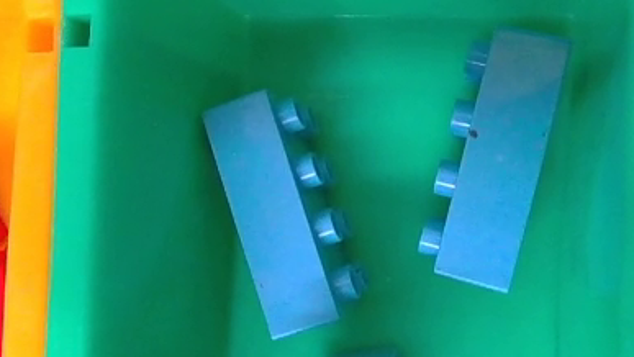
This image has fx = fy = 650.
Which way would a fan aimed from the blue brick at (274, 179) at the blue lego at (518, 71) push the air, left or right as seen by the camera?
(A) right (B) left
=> A
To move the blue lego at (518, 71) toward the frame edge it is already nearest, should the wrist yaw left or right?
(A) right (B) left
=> B
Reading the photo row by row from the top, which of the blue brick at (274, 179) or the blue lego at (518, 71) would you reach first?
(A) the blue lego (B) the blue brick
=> A
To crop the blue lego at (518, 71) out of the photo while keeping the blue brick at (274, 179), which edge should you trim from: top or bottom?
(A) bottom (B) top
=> B
